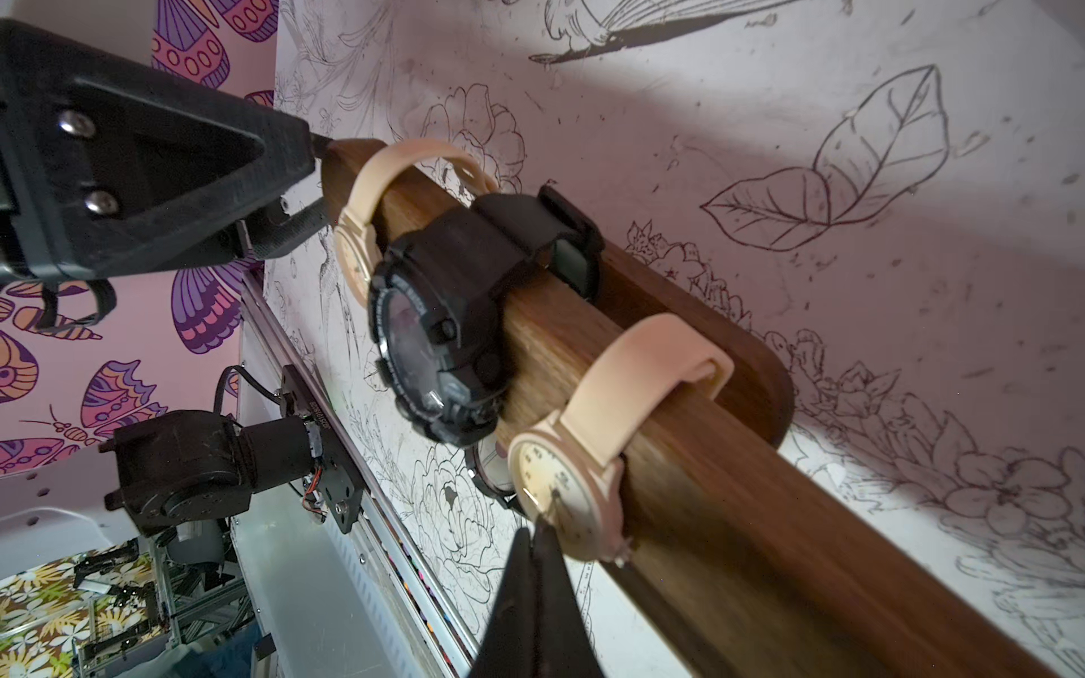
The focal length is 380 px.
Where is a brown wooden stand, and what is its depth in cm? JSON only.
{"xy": [766, 582], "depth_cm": 6.5}
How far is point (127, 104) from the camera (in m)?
0.128
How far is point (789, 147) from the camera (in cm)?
12.8
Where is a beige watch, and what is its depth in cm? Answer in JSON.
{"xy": [567, 464], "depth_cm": 8.0}
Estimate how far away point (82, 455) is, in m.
0.288
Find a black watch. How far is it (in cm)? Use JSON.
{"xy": [446, 274], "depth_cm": 9.5}
